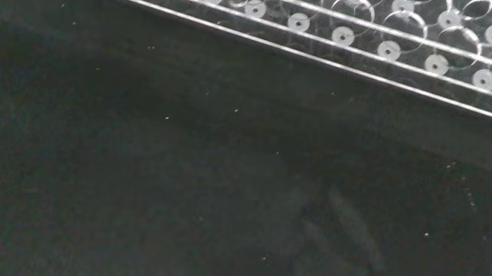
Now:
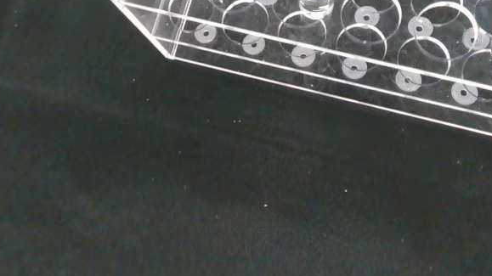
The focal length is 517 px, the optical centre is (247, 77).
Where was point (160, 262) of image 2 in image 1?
[70, 160]
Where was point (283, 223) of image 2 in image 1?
[180, 134]
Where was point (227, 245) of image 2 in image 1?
[130, 149]
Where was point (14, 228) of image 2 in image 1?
out of view
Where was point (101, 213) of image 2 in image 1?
[22, 116]
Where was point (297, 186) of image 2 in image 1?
[196, 104]
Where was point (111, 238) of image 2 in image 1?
[29, 137]
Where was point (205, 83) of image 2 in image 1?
[126, 13]
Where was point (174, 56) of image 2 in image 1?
out of view
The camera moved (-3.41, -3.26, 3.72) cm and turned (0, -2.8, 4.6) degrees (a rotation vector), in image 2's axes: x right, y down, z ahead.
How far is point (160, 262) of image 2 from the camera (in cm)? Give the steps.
Match in image 1: (70, 160)
Lens distortion: small
Without the rotation = (70, 160) rotated by (0, 2.8, -4.6) degrees = (105, 171)
Shift in y = 171 - 262 = -91 px
Pixels from centre = 171 - 77 = 94 px
Depth = (focal length * move down - pixels from centre * move ahead) / shift = (517 * (-3.26) - 94 * 3.72) / (-91) = (-1685.42 - 349.68) / (-91) = -2035.1 / (-91) = 22.4 cm
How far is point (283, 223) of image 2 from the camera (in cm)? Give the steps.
Match in image 1: (180, 134)
Lens distortion: small
Without the rotation = (180, 134) rotated by (0, 2.8, -4.6) degrees = (210, 138)
Shift in y = 138 - 223 = -85 px
Pixels from centre = 138 - 77 = 61 px
Depth = (focal length * move down - pixels from centre * move ahead) / shift = (517 * (-3.26) - 61 * 3.72) / (-85) = (-1685.42 - 226.92) / (-85) = -1912.34 / (-85) = 22.5 cm
